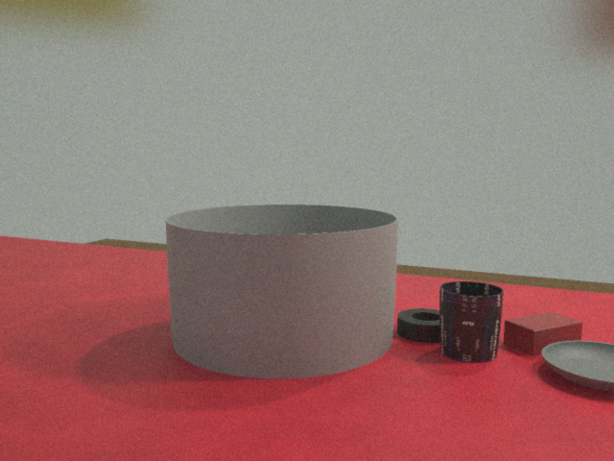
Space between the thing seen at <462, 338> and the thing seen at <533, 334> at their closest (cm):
2.2
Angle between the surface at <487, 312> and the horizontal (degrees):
88
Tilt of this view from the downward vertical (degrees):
81
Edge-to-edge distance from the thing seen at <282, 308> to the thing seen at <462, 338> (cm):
4.4
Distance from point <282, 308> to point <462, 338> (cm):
17.8
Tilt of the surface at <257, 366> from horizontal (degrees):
87
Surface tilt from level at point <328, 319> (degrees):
88
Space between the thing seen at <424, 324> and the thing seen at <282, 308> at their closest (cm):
0.7
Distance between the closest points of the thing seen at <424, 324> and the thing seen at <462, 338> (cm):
0.8
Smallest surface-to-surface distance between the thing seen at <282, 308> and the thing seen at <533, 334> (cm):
11.3
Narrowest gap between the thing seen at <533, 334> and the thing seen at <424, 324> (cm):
5.0
